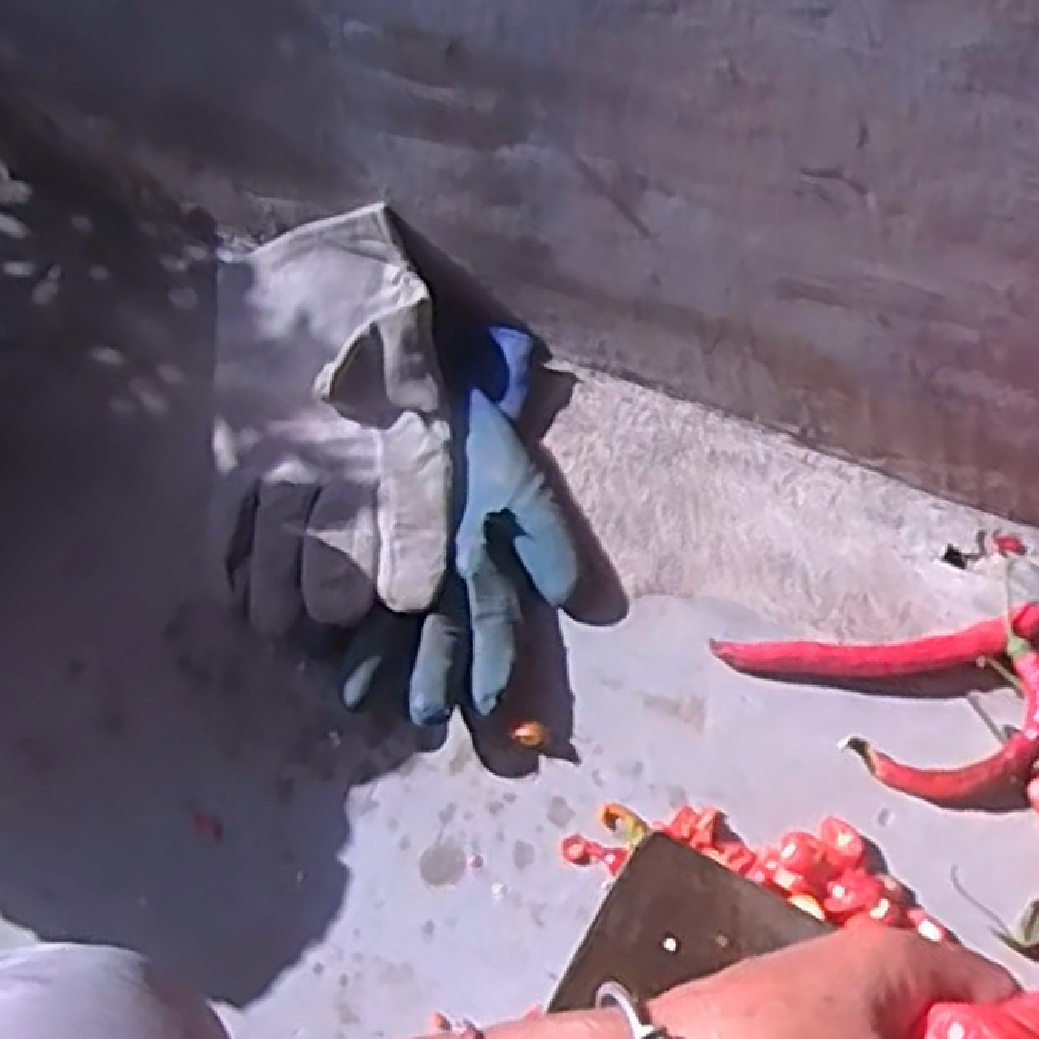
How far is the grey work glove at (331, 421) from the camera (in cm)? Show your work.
Endpoints: (290, 231), (357, 623)
Real size ≈ 20.3 cm
Size in the image = √((357 - 290)² + (623 - 231)²) = 398 px
Focal length ≈ 1170 px
Depth = focal length · real size / size in the image = 1170 · 20.3 / 398 = 59.7 cm
